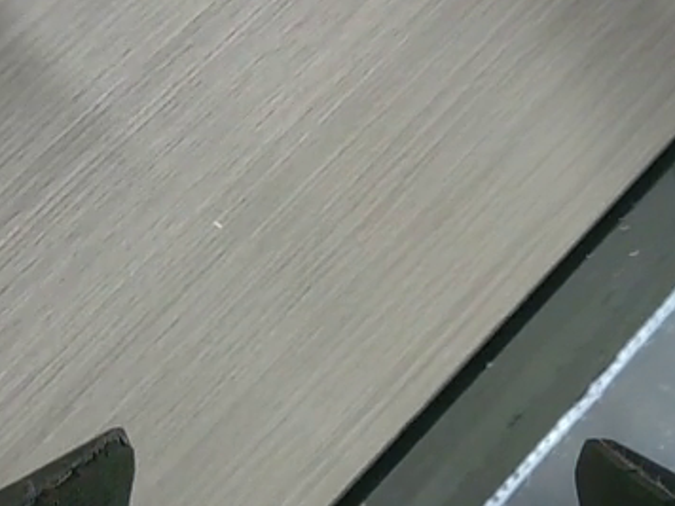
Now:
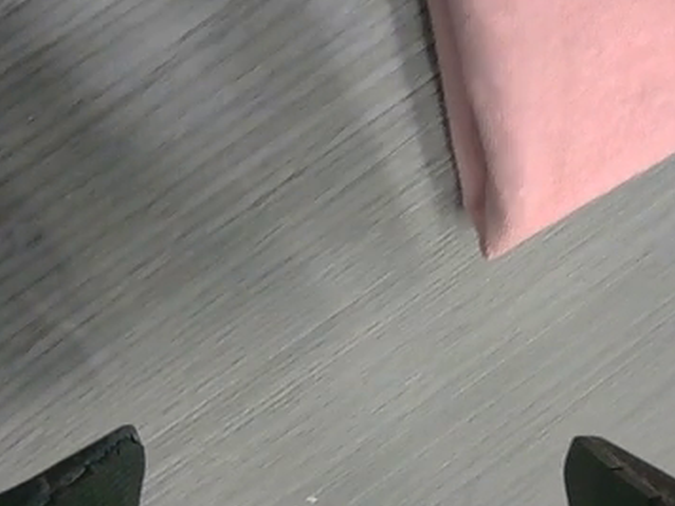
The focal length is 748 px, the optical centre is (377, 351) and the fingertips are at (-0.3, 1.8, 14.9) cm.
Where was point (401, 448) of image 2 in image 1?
[285, 176]
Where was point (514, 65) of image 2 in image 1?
out of view
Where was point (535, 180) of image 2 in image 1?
out of view
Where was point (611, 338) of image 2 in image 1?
[442, 80]
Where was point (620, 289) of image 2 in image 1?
[436, 26]
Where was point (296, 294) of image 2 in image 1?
out of view
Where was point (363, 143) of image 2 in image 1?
out of view
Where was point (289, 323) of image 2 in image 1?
[162, 18]
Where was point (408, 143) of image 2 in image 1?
out of view
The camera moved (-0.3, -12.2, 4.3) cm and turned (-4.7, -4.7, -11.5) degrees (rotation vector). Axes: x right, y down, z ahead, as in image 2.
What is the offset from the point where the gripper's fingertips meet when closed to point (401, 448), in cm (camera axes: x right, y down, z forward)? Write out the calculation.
In image 1: (285, 176)
Lens distortion: small
Corrected for the turn = (285, 176) rotated by (4.7, 4.7, 11.5) degrees = (389, 102)
Shift in y = 102 - 448 = -346 px
Pixels from centre = 102 - 351 = -249 px
Depth = (focal length · move down - pixels from centre · move ahead) / shift = (748 · (-12.2) - (-249) · 4.3) / (-346) = (-9125.6 - (-1070.7)) / (-346) = -8054.9 / (-346) = 23.3 cm
Right of the camera = (x - centre x) · depth / focal length = (401 - 377) · 23.3 / 748 = 0.7 cm
Down from the camera = (y - centre y) · depth / focal length = (448 - 351) · 23.3 / 748 = 3.0 cm
Offset = (right, down, depth) - fingertips = (0.7, 3.0, 23.3) - (-0.3, 1.8, 14.9) = (1.0, 1.2, 8.4) cm
Is that point where the fingertips would close? no
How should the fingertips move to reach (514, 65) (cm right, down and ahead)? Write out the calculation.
In image 1: out of view, so can't triangulate
Depth by eye ≈ 13.8 cm
Right of the camera = (x - centre x) · depth / focal length = (514 - 377) · 13.8 / 748 = 2.5 cm
Down from the camera = (y - centre y) · depth / focal length = (65 - 351) · 13.8 / 748 = -5.3 cm
Offset = (right, down, depth) - fingertips = (2.5, -5.3, 13.8) - (-0.3, 1.8, 14.9) = (2.8, -7.1, -1.1) cm
Is that point where the fingertips would close? no
